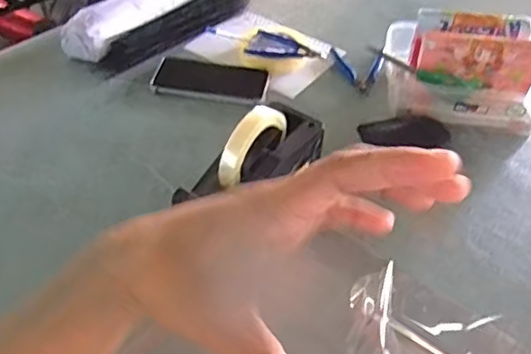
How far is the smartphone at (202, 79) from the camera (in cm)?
87.2
